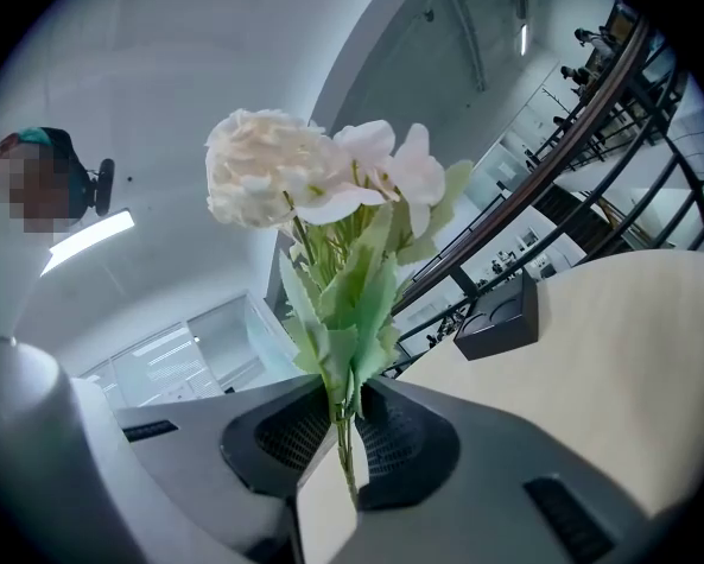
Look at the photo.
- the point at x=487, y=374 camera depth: 0.3 meters
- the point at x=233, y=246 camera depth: 2.5 meters
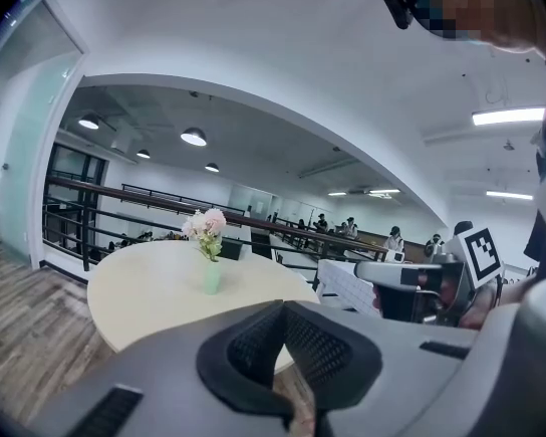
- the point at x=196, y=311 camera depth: 0.4 meters
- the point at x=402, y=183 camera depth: 2.1 meters
